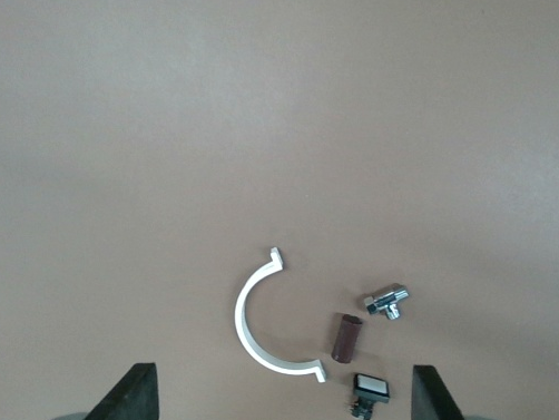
**Question:** Roughly how much farther back than the spot at pixel [548, 121] is the spot at pixel [103, 315]? Roughly is fine.
**Answer:** about 4 inches

**Question:** how far away is the spot at pixel [351, 320] from the camera in this shot
Roughly is fine.
**Answer:** about 23 inches

**Question:** How long would a straight line from the spot at pixel [80, 20] to the spot at pixel [162, 0] be? Roughly is fine.
**Answer:** about 4 inches

**Question:** What's the distance from my viewpoint to the spot at pixel [317, 274]? Roughly is fine.
**Answer:** about 23 inches

**Question:** how about the spot at pixel [162, 0], is it farther than 40 inches from the camera
Reply YES or NO.
**Answer:** NO

**Question:** Report the depth value at the spot at pixel [80, 20]. Roughly is fine.
**Answer:** about 23 inches

**Question:** Tell me how far into the scene the spot at pixel [255, 6] sits, measured from the camera. Roughly is fine.
**Answer:** about 22 inches

